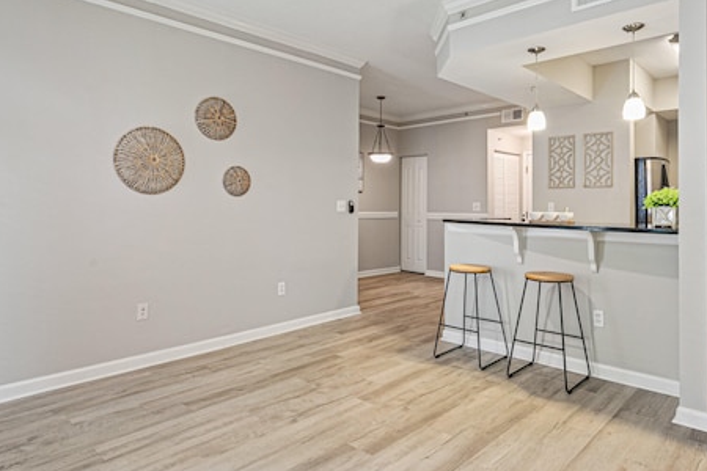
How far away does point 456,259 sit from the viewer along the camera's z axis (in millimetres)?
4203

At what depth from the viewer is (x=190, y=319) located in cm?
395

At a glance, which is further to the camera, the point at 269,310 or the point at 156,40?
the point at 269,310

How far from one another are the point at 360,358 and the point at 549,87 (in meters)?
3.24

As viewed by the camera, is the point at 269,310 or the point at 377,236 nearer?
the point at 269,310

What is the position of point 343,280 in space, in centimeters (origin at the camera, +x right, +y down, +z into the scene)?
(-10, 49, 512)

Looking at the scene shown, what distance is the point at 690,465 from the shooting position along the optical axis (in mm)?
2166

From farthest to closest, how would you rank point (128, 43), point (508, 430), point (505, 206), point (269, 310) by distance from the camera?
point (505, 206), point (269, 310), point (128, 43), point (508, 430)

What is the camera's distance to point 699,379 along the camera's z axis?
8.12 ft

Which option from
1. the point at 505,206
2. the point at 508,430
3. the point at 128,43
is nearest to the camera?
the point at 508,430

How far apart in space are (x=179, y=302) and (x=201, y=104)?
5.45 feet

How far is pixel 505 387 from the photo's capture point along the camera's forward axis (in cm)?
317

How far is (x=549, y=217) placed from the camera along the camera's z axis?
410 centimetres

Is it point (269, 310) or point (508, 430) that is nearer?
point (508, 430)

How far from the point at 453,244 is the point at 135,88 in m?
2.96

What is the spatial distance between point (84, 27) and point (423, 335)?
374cm

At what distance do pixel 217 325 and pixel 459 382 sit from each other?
2.13m

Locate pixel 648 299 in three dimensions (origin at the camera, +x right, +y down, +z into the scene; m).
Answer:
(2.03, 0.43, 3.01)

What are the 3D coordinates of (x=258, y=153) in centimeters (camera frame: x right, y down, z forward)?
(-88, -79, 429)

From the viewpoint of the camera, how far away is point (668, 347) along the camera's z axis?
2.94m

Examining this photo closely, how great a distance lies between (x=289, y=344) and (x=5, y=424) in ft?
6.48

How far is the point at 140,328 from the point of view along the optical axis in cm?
369

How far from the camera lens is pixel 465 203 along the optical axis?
7.31 metres
